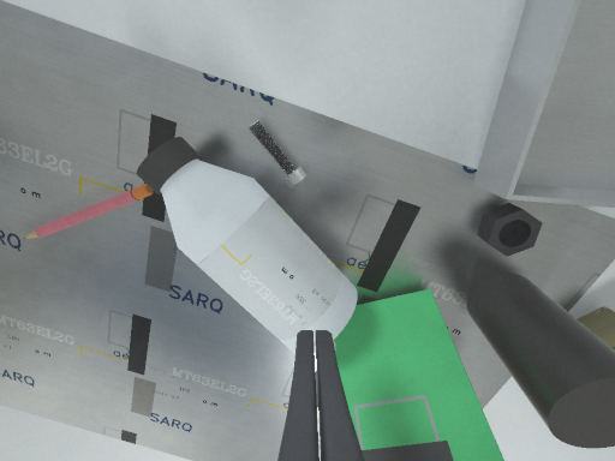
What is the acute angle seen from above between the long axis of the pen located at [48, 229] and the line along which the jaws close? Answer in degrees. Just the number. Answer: 21
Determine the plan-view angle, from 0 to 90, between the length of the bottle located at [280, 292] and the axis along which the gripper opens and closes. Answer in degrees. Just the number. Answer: 48
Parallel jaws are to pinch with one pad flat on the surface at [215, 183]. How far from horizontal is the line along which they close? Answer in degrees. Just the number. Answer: 30
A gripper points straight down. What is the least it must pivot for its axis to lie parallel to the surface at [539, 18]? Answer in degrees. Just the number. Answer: 0
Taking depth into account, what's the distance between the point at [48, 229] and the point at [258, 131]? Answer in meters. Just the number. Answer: 0.17
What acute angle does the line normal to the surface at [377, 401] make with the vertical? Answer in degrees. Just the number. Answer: 66
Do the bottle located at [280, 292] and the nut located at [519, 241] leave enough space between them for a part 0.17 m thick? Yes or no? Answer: No.
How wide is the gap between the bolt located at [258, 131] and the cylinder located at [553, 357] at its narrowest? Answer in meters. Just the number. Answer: 0.14
